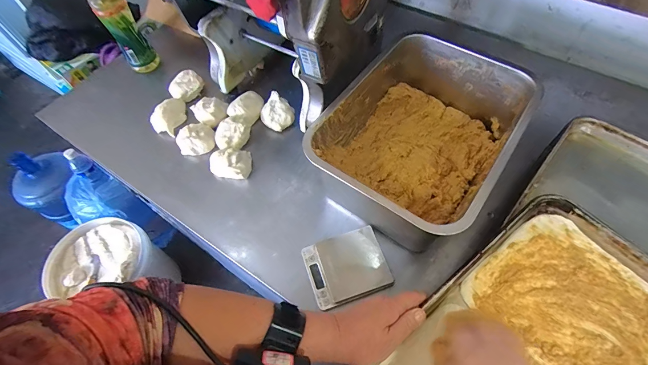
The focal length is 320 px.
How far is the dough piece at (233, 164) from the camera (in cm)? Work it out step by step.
Edge pixels: (209, 164), (252, 164)
True size ~ 8.4 cm
Apparent size = 252 - 209 = 43 px
Distance from the camera = focal length * true size / apparent size = 320 * 8.4 / 43 = 62.5 cm
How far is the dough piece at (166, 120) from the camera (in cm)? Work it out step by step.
Edge pixels: (173, 97), (173, 137)
True size ~ 8.5 cm
Apparent size = 137 - 97 = 40 px
Distance from the camera = focal length * true size / apparent size = 320 * 8.5 / 40 = 68.0 cm
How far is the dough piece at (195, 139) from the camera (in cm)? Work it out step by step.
Edge pixels: (175, 139), (214, 139)
True size ~ 8.0 cm
Apparent size = 214 - 175 = 39 px
Distance from the camera = focal length * true size / apparent size = 320 * 8.0 / 39 = 65.6 cm
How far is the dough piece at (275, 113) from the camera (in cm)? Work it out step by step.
Edge pixels: (265, 103), (290, 126)
True size ~ 7.1 cm
Apparent size = sqrt((290 - 265)**2 + (126 - 103)**2) = 34 px
Distance from the camera = focal length * true size / apparent size = 320 * 7.1 / 34 = 66.8 cm
